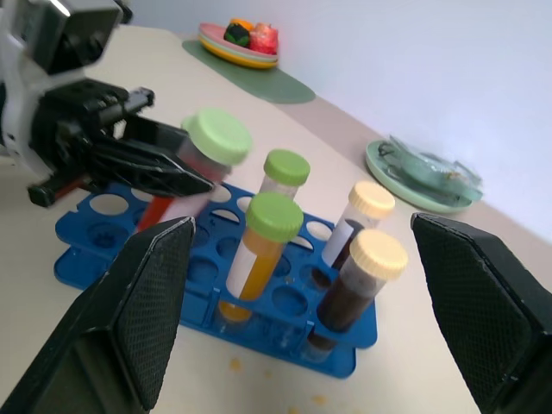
point (x=479, y=359) camera distance	7.0 cm
closer: point (x=61, y=72) or point (x=266, y=34)	point (x=61, y=72)
point (x=245, y=310) distance from lens	24.4 cm
